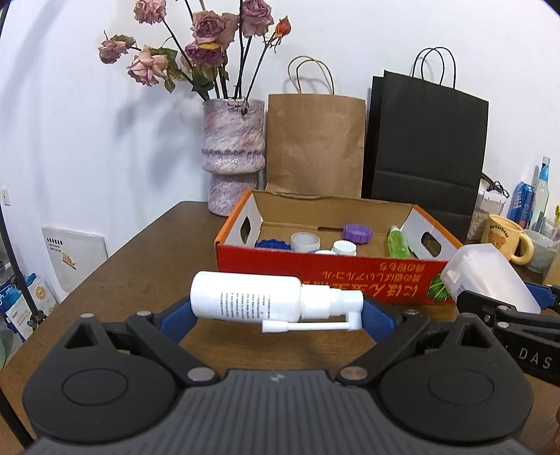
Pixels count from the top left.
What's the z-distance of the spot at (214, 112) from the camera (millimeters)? roughly 443 millimeters
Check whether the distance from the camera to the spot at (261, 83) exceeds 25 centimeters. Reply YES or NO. YES
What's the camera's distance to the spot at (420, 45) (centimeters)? roughly 42.7 centimeters
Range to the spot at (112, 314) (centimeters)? roughly 25.1 centimeters
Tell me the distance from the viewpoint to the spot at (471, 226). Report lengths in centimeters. roughly 48.8 centimeters
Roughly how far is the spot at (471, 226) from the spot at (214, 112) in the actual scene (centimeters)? roughly 60.9 centimeters
